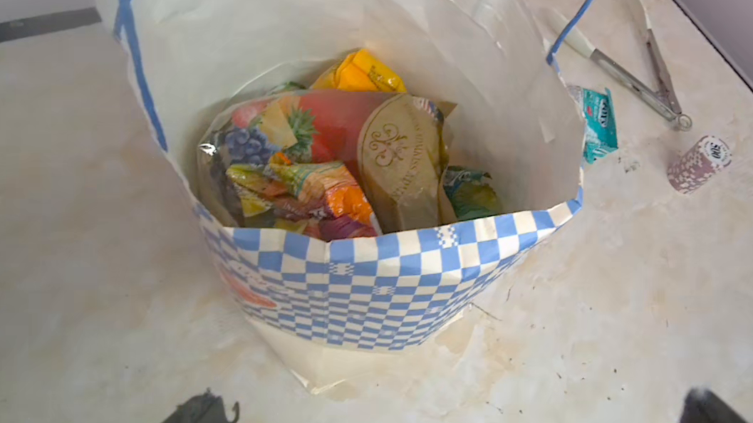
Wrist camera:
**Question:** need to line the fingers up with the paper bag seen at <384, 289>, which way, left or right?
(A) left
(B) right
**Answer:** (A) left

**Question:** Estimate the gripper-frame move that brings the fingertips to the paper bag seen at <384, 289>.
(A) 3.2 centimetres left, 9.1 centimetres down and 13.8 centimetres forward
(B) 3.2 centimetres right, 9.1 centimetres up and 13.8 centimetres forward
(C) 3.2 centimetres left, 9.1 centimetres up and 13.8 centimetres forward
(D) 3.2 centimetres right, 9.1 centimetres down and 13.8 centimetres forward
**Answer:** (A) 3.2 centimetres left, 9.1 centimetres down and 13.8 centimetres forward

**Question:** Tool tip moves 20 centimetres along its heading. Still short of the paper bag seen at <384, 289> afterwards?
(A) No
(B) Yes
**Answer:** (A) No

